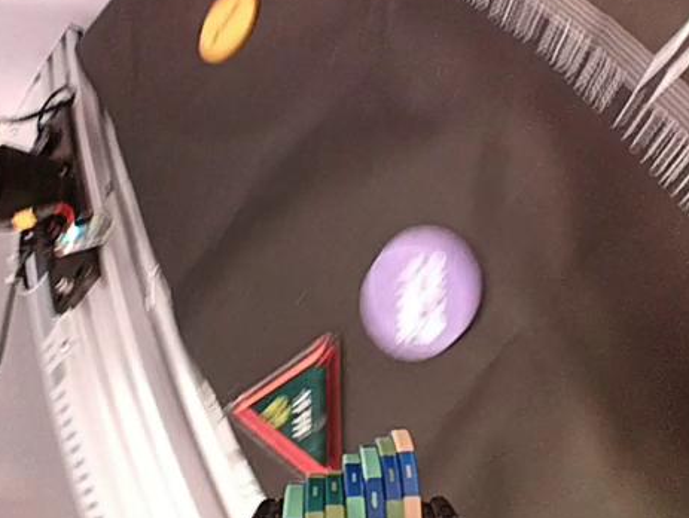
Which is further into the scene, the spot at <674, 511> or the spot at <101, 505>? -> the spot at <101, 505>
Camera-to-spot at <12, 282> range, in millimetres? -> 409 mm
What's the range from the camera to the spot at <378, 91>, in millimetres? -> 229 mm
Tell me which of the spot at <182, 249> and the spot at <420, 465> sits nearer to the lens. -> the spot at <420, 465>
